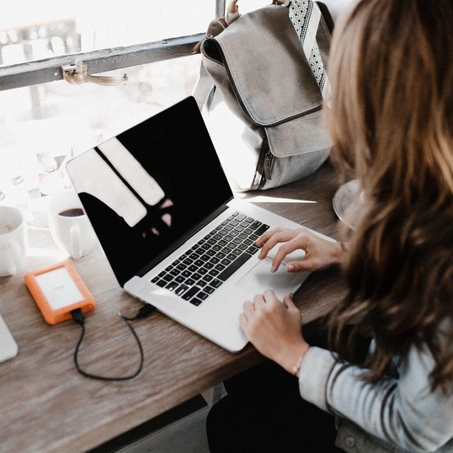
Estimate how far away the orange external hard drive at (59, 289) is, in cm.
82.3
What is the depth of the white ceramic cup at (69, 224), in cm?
91.5
